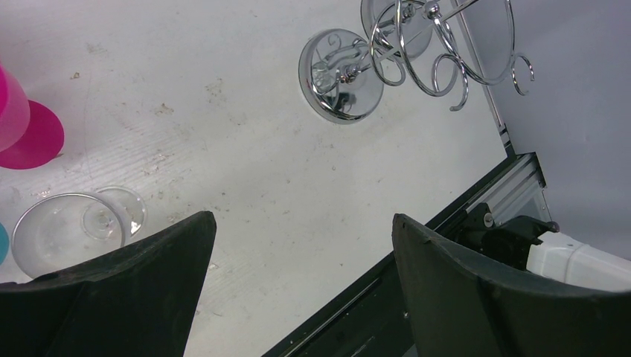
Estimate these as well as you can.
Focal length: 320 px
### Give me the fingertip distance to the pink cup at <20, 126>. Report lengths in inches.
9.5 inches.

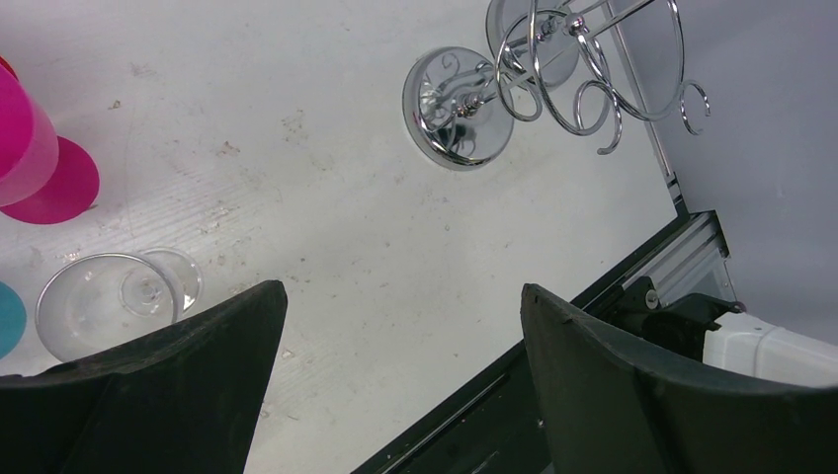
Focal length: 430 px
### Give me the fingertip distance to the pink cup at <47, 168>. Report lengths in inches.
9.7 inches.

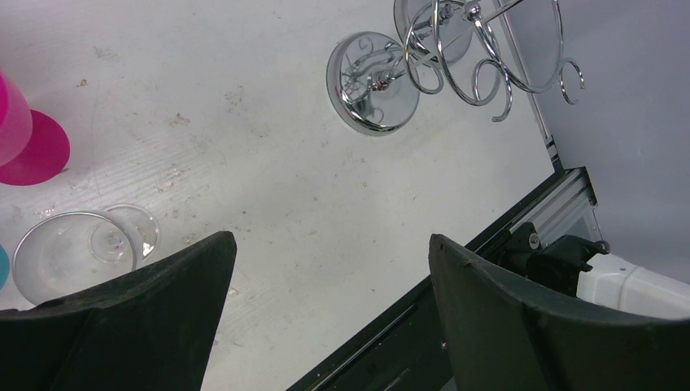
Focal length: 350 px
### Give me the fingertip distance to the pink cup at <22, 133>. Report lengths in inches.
9.4 inches.

